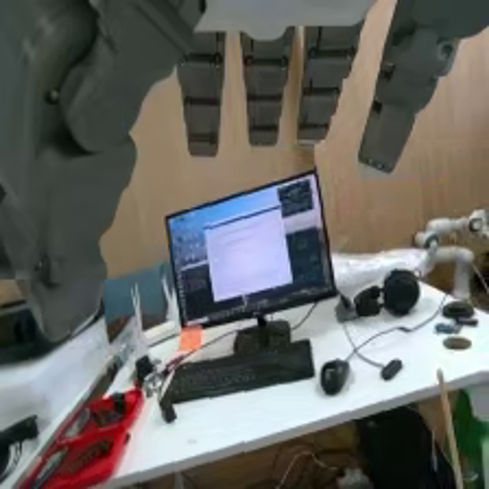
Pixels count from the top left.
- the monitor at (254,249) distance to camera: 101.7 centimetres
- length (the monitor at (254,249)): 53.3 centimetres
